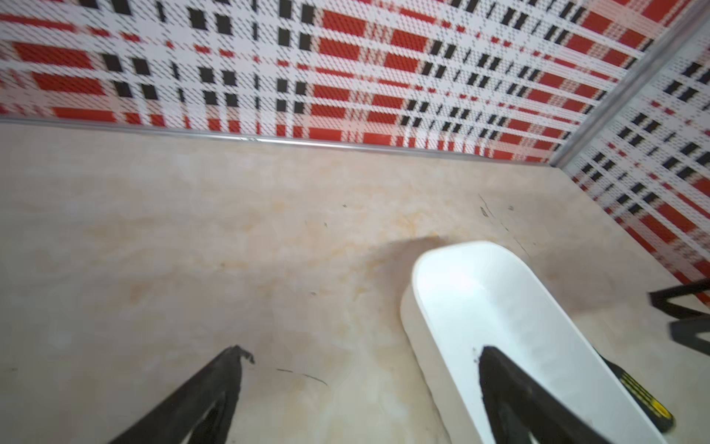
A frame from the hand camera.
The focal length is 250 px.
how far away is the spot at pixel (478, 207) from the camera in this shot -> That's 459 mm.
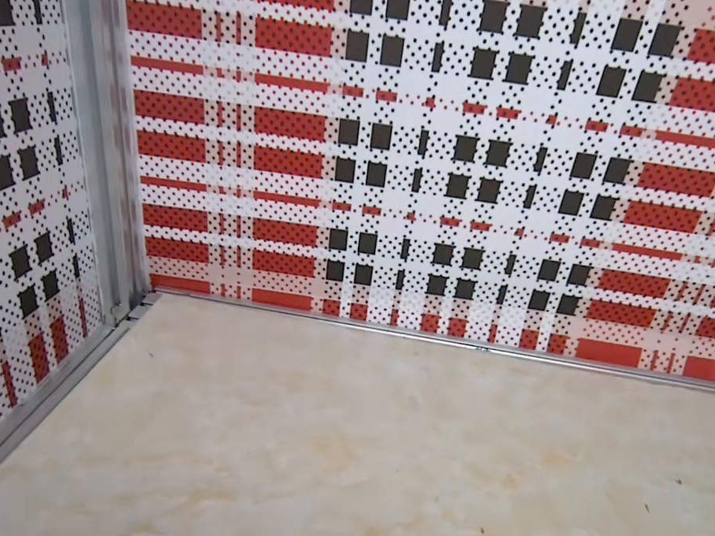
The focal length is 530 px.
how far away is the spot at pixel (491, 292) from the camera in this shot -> That's 561 mm.
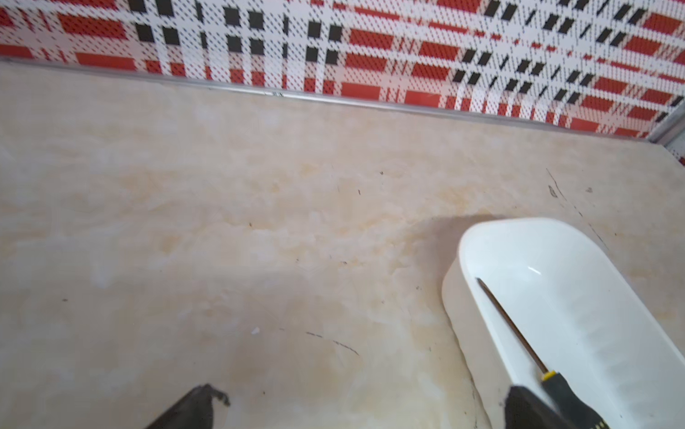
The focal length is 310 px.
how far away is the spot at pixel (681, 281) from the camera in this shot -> That's 367 mm.
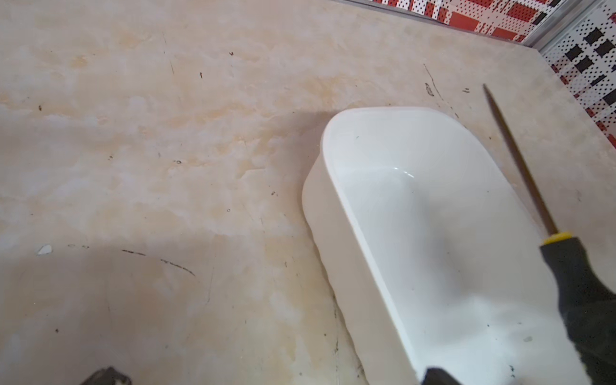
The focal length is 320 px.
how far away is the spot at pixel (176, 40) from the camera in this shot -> That's 309 mm.
